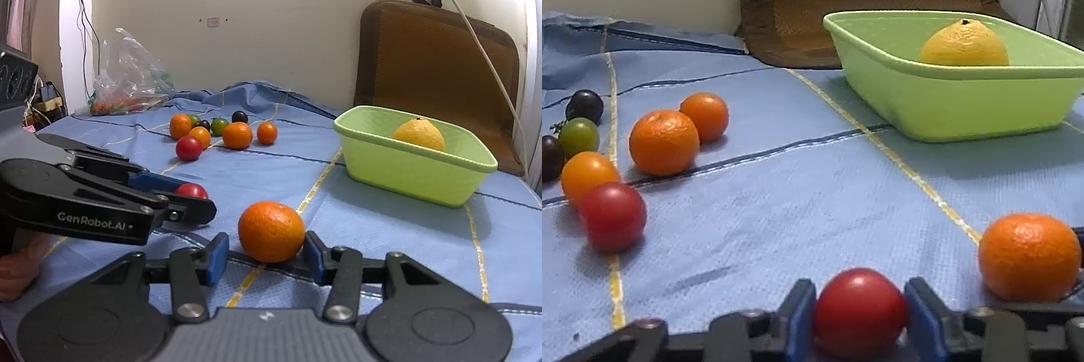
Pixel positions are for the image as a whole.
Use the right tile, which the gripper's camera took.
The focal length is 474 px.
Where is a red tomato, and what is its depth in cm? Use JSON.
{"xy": [859, 321], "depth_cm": 13.7}
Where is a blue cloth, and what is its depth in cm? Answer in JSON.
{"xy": [760, 221], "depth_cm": 21.5}
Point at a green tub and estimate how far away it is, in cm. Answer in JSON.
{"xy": [957, 92], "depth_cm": 26.6}
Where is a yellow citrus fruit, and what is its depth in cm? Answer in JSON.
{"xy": [964, 45], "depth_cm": 31.9}
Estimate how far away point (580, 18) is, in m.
0.395
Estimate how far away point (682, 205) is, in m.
0.219
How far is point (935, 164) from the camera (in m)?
0.274
